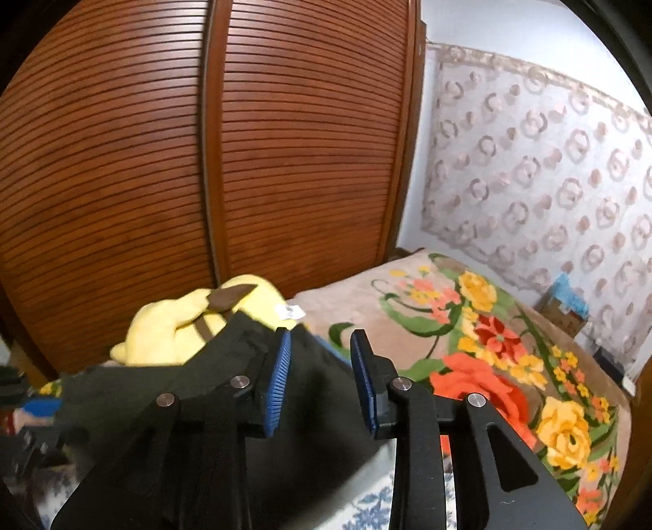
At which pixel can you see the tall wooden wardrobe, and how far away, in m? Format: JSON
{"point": [204, 163], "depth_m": 0.49}

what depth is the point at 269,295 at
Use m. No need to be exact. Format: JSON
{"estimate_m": 0.49}

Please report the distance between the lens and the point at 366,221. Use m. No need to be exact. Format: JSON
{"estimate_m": 0.93}

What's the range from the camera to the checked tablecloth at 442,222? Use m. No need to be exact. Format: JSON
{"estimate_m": null}

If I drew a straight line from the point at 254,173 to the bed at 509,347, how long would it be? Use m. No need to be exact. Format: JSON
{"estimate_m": 0.98}

